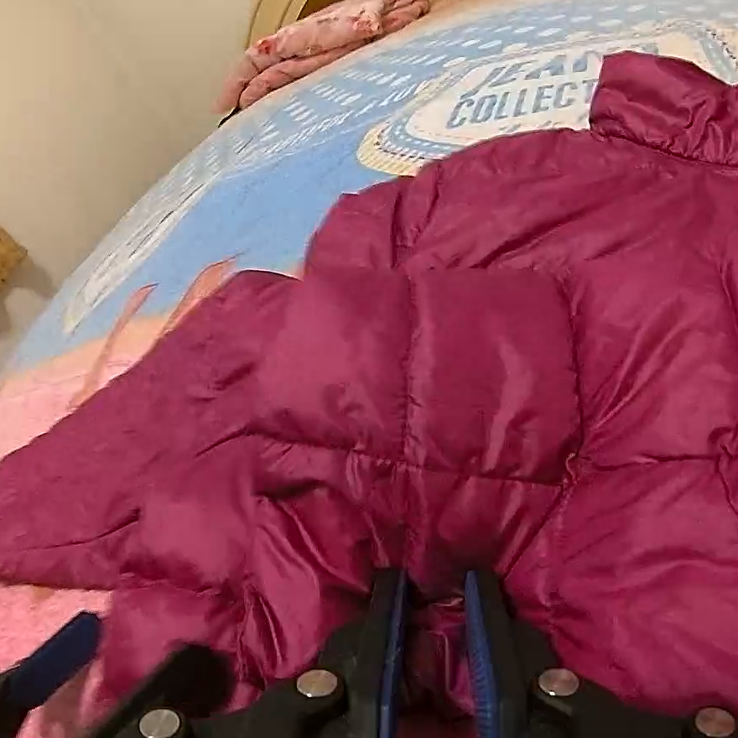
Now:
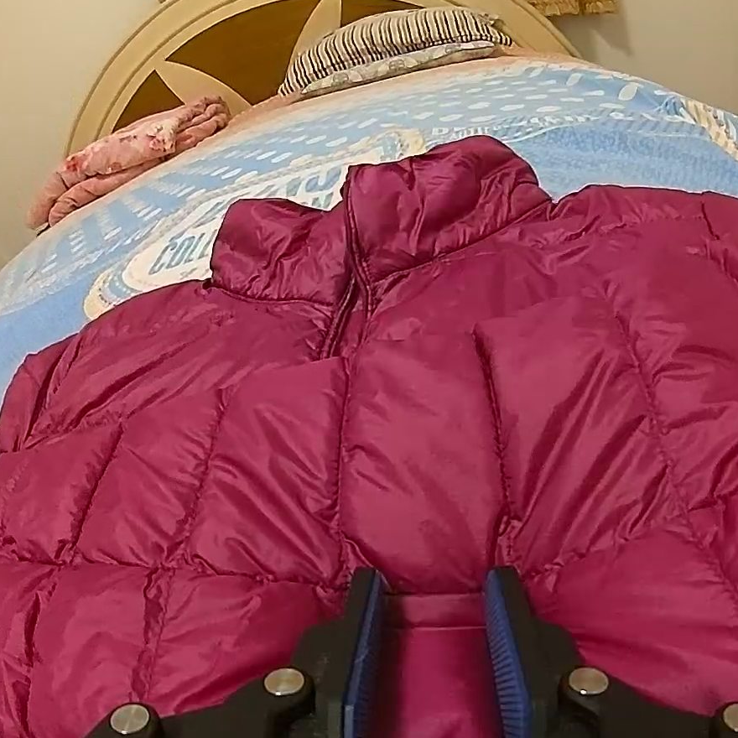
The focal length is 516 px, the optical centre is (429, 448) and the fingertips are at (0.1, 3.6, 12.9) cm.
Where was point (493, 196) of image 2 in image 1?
out of view
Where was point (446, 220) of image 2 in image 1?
out of view
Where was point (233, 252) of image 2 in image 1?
[635, 104]
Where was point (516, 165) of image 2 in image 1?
out of view
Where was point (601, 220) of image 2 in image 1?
out of view
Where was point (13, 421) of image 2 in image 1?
[352, 262]
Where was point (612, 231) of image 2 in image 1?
out of view
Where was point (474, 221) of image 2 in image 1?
out of view
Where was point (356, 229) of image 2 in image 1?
out of view
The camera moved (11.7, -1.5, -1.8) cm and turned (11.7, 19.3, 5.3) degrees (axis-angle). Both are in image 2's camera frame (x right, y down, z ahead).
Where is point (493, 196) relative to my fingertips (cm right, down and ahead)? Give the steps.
In image 1: out of view, so can't triangulate
Depth by eye ≈ 22.5 cm
Right of the camera ≈ 3.1 cm
Down from the camera ≈ -12.1 cm
Offset = (right, down, depth) − fingertips = (3.1, -12.1, 22.5) − (0.1, 3.6, 12.9) = (3.0, -15.7, 9.6) cm
Between the fingers? no
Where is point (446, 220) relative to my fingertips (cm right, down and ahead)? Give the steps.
In image 1: out of view, so can't triangulate
Depth by eye ≈ 21.6 cm
Right of the camera ≈ 0.8 cm
Down from the camera ≈ -10.3 cm
Offset = (right, down, depth) − fingertips = (0.8, -10.3, 21.6) − (0.1, 3.6, 12.9) = (0.7, -13.9, 8.7) cm
Between the fingers? no
